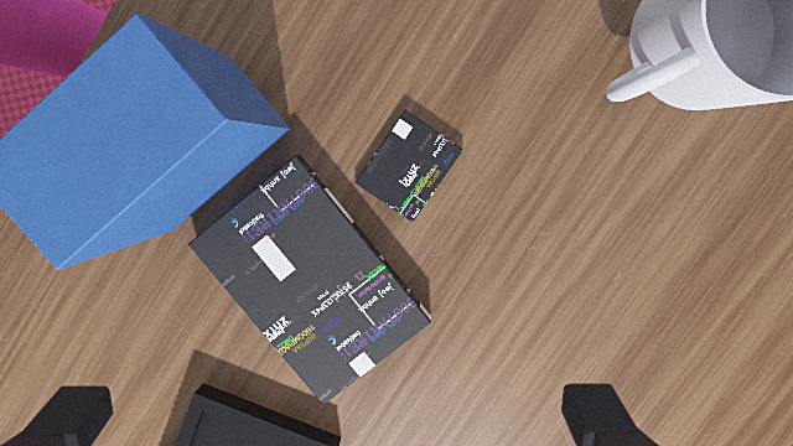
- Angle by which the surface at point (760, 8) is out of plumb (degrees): 90 degrees
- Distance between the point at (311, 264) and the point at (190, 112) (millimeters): 138 millimetres
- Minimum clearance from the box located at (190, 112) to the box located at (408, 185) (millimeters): 50 millimetres
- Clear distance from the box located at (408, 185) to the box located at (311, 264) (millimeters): 16 millimetres
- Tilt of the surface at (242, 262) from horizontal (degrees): 0 degrees
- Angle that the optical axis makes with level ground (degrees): 83 degrees
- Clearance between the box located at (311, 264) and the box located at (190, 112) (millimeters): 14 millimetres
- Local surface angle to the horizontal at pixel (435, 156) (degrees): 0 degrees
